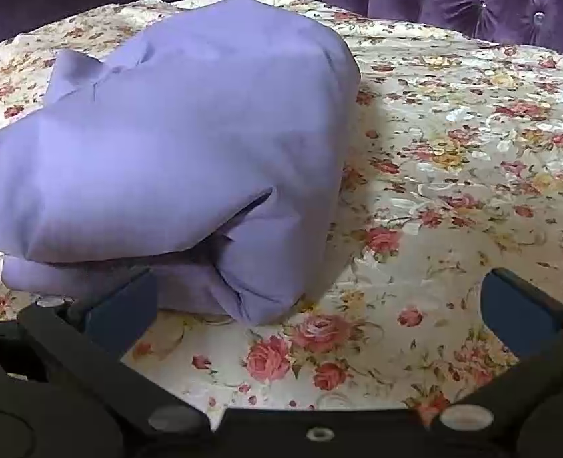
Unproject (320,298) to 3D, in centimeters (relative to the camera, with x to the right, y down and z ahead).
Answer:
(2.0, 3.7, 26.2)

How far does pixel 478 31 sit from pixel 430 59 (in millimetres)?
141

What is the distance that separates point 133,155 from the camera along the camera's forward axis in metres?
0.236

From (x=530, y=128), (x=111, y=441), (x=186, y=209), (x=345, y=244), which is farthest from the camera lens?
(x=530, y=128)

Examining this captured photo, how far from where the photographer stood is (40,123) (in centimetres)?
26.4

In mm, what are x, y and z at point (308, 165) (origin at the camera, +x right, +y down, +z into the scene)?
(14, -32, 252)

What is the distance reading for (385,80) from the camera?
1.617ft

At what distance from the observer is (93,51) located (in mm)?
556

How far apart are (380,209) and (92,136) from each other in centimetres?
18.6

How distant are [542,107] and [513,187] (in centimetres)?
16.3

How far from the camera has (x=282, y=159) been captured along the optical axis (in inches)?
9.67

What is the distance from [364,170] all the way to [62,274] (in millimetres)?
223

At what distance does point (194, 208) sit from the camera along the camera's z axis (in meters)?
0.223

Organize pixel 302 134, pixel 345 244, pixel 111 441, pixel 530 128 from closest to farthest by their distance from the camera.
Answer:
pixel 111 441 → pixel 302 134 → pixel 345 244 → pixel 530 128

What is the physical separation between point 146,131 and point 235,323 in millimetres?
108

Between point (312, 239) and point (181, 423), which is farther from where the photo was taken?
point (312, 239)

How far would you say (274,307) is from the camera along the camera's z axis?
0.787ft

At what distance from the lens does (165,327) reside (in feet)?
0.823

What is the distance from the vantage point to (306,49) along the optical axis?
0.327 meters

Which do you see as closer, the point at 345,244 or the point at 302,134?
the point at 302,134

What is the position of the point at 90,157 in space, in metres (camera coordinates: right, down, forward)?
(-0.099, -0.035, 0.241)

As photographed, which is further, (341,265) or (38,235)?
(341,265)

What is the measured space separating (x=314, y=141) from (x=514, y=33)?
484 mm
